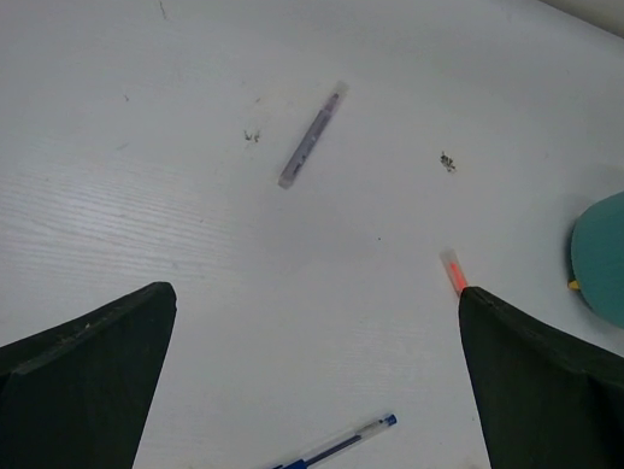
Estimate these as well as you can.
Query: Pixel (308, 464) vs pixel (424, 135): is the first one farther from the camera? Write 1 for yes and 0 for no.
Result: 0
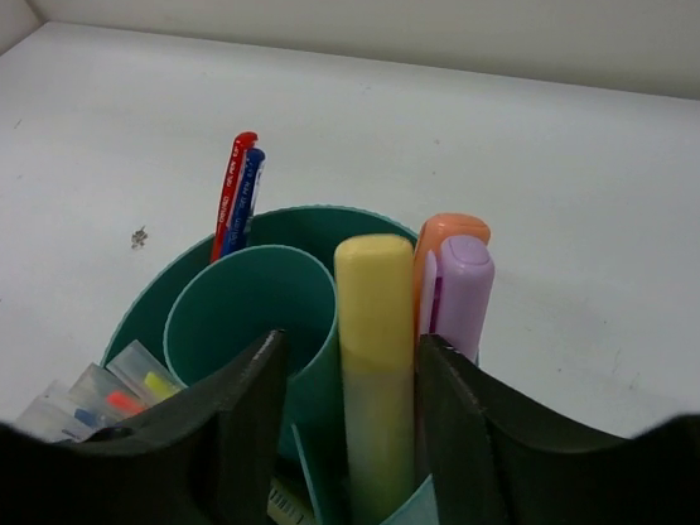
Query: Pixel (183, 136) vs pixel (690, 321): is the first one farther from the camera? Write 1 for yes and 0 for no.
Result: 1
